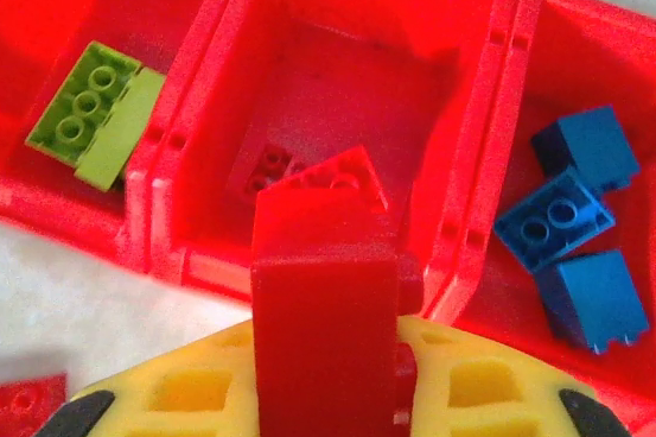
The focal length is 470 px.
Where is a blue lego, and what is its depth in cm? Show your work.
Pixel: (586, 141)
Opposite edges: (567, 117), (602, 192)
Span in the image = √((602 - 567)² + (192 - 117)²) = 83 px
Physical span ≈ 4.2 cm
Distance = focal length · physical span / span in the image = 470 · 4.2 / 83 = 23.8 cm
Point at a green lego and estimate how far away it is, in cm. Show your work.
Pixel: (90, 127)
Opposite edges: (67, 164), (135, 59)
Span in the image = √((135 - 67)² + (164 - 59)²) = 125 px
Physical span ≈ 6.5 cm
Distance = focal length · physical span / span in the image = 470 · 6.5 / 125 = 24.4 cm
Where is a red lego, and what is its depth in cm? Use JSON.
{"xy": [4, 415], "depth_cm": 20.9}
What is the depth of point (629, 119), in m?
0.256
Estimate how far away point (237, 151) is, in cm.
25.8
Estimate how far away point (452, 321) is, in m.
0.187
